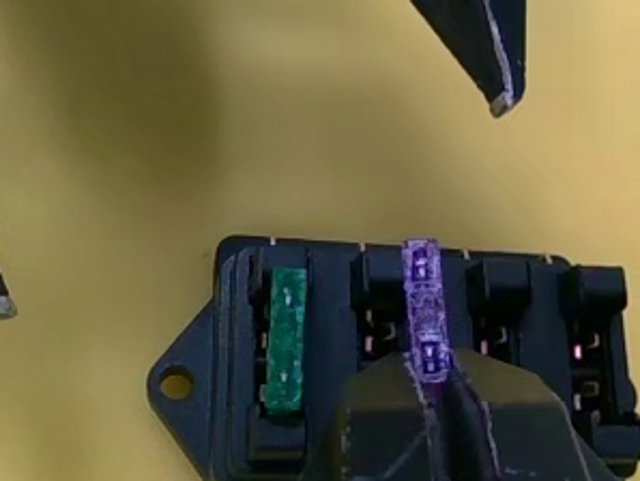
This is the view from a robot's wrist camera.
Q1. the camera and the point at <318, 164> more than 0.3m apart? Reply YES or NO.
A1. NO

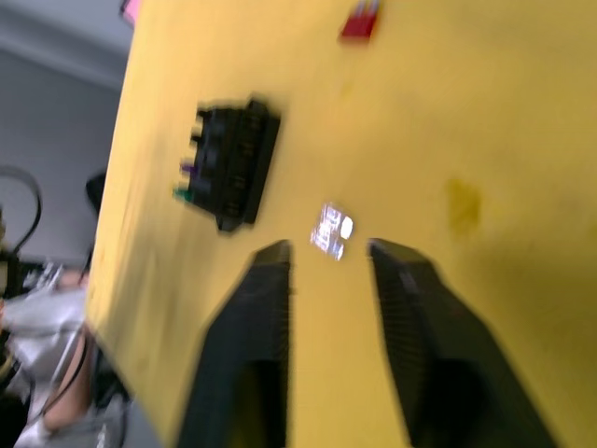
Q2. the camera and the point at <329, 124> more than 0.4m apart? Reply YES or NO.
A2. NO

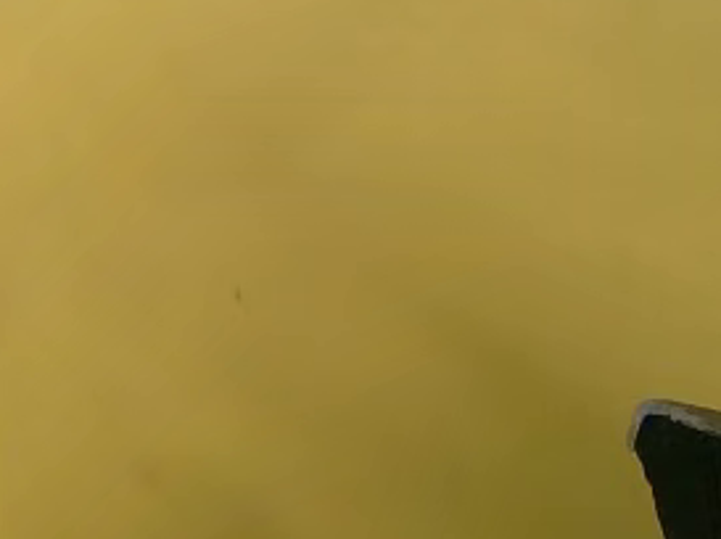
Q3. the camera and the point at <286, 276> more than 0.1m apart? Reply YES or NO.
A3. YES

